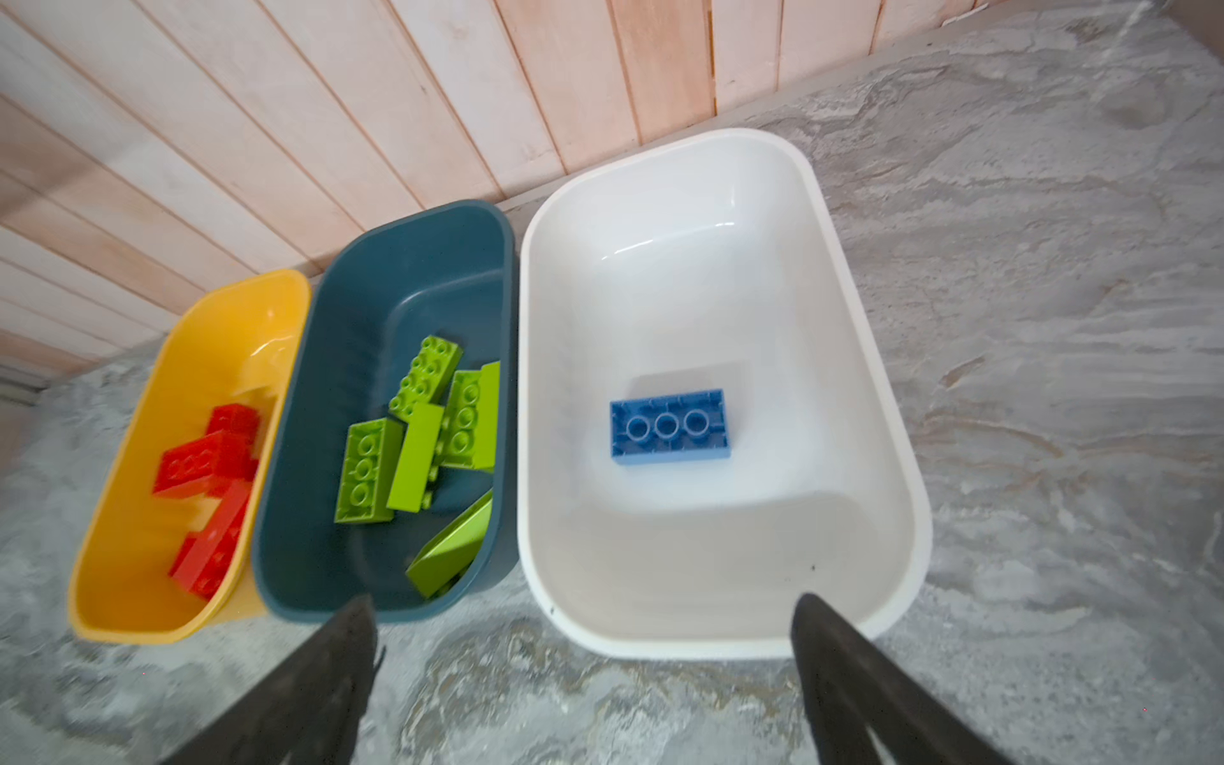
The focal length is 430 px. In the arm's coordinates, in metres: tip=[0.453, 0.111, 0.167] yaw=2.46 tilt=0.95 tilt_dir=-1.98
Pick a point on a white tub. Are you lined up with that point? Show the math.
White tub: at (763, 278)
Where the gripper would land if it went straight down: (688, 606)
Offset right in the image ≈ 0.064 m
Offset up in the image ≈ 0.178 m
Image right, in the arm's axes = (cos(yaw), sin(yaw)) = (cos(2.46), sin(2.46)) = (-0.777, 0.630)
Image up, in the arm's axes = (-sin(yaw), cos(yaw)) = (-0.630, -0.777)
Move = offset right * image right + offset up * image up = 0.064 * (-0.777, 0.630) + 0.178 * (-0.630, -0.777) = (-0.162, -0.098) m
New position = tip + move = (0.453, 0.111) + (-0.162, -0.098) = (0.291, 0.013) m
Length of the move = sqrt((-0.162)^2 + (-0.098)^2) = 0.189 m
Lined up (within 0.02 m)? 0.189 >= 0.02, so no
